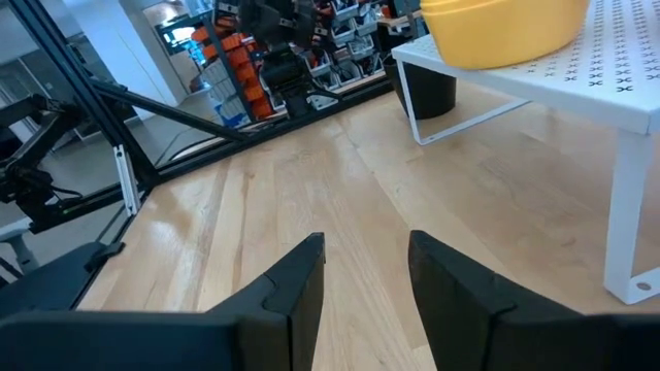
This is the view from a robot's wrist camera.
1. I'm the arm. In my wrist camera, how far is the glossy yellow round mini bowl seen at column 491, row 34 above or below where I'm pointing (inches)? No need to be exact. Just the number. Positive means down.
-3
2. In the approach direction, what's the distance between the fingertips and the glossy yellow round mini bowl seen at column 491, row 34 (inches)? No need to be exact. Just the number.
6
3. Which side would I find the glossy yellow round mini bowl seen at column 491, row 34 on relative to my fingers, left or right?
right
